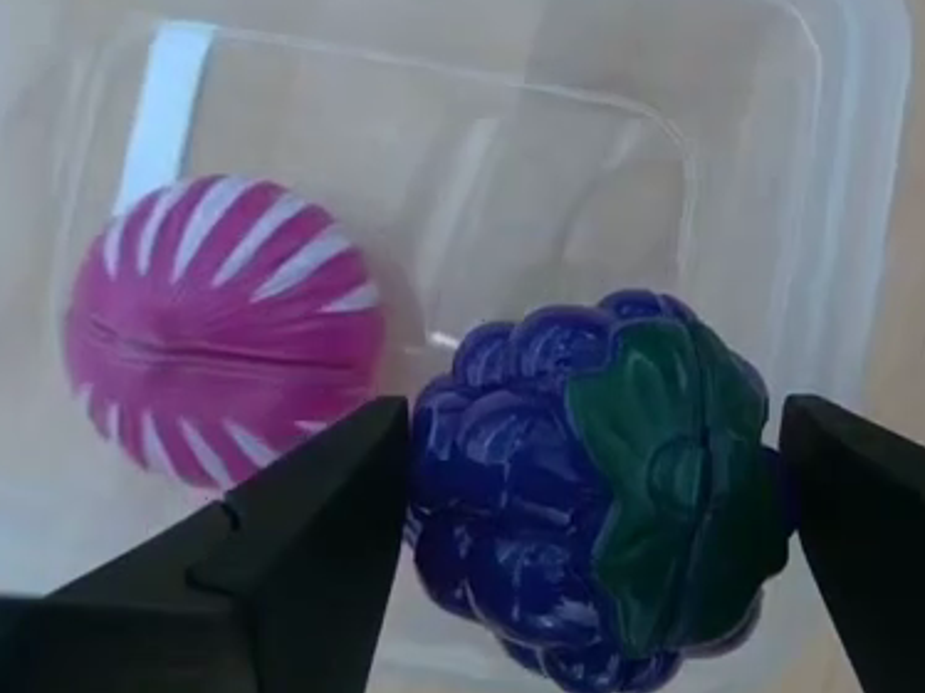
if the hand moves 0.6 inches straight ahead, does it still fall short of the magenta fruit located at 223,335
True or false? True
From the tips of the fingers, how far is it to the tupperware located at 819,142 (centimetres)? 9.1 centimetres
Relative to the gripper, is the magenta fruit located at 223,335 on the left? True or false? True
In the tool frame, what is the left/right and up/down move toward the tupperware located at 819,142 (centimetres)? 5.0 centimetres to the right and 2.9 centimetres up
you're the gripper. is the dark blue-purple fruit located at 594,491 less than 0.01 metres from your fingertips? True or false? False
